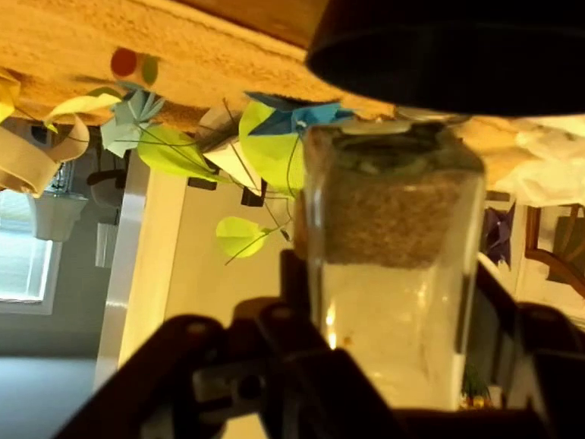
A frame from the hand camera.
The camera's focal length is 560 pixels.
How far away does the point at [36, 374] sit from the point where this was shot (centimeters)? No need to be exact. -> 439 cm
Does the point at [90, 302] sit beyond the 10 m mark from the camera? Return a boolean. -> false
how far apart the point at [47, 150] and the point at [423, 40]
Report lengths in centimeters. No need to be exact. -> 43 cm
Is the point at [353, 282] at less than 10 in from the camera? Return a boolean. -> true
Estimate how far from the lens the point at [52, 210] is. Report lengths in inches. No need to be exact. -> 169 in
